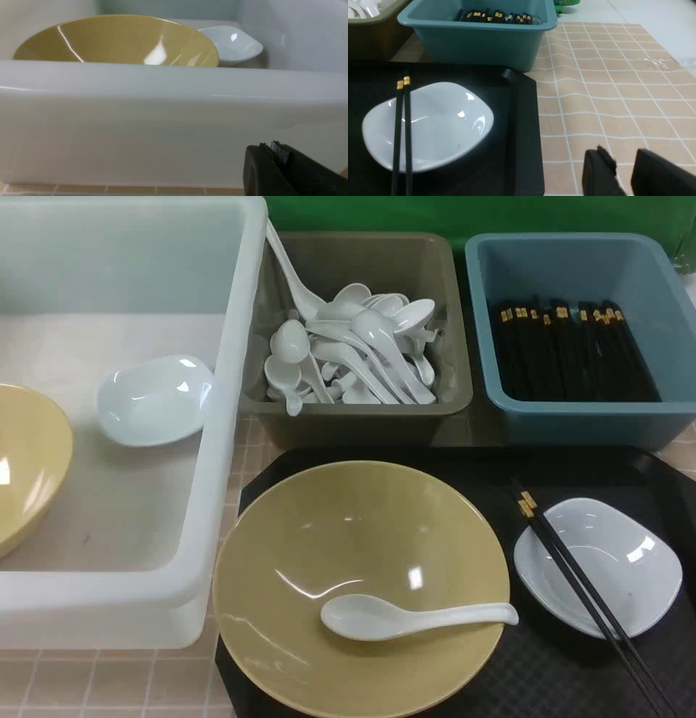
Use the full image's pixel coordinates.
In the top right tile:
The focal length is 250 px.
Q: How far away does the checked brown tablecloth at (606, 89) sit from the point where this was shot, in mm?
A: 391 mm.
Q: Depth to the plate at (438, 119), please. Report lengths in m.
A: 0.306 m.
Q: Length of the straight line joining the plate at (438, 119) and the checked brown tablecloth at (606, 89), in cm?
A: 25.4 cm.
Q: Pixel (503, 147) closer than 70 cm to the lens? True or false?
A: True.
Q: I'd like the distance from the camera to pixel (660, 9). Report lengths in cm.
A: 69.6 cm.
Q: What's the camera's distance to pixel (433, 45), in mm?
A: 369 mm.
